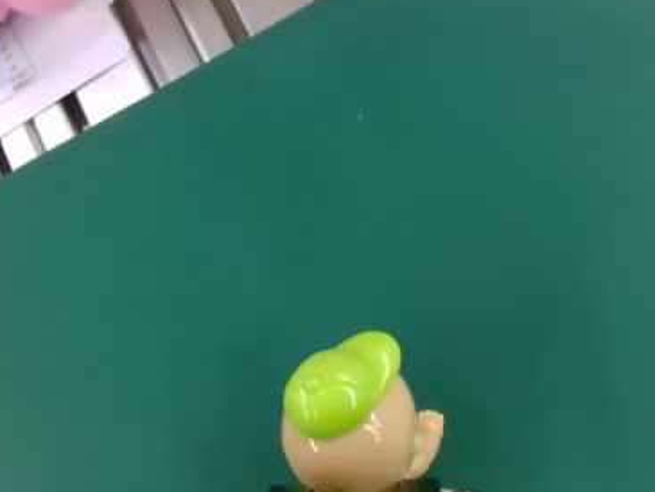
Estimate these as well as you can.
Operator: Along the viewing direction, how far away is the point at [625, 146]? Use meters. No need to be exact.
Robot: Roughly 0.32 m from the viewpoint.
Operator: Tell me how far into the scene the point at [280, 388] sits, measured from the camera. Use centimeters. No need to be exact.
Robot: Roughly 32 cm.
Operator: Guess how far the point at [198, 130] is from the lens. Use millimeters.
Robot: 353 mm, roughly.
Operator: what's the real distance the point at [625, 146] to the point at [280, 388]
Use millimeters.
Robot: approx 166 mm
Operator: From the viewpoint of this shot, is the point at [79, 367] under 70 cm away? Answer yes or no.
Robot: yes
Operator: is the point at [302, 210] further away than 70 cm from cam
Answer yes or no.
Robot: no
